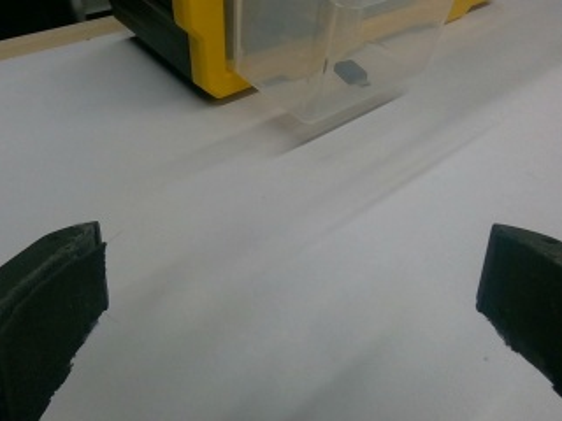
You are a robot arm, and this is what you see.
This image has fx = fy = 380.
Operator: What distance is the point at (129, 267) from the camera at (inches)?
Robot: 7.0
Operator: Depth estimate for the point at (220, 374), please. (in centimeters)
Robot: 14.9
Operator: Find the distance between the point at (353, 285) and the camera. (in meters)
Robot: 0.181
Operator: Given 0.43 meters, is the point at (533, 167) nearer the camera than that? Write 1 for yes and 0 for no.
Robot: 1
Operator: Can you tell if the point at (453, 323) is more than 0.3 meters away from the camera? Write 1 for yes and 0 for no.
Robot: 0
